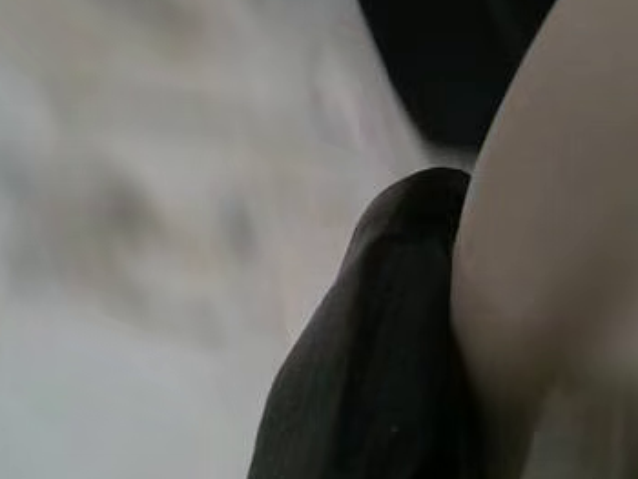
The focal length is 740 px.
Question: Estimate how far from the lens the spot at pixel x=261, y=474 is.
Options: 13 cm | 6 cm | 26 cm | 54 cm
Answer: 6 cm

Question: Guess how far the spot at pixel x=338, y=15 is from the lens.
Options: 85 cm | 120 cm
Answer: 120 cm

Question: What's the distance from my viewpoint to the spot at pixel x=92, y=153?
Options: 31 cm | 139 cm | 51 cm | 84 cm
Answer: 84 cm

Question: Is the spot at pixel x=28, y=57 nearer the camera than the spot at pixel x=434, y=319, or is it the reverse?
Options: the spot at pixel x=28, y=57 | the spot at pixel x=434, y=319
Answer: the spot at pixel x=434, y=319

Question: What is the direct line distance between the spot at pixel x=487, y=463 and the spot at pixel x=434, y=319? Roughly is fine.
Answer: 2 cm

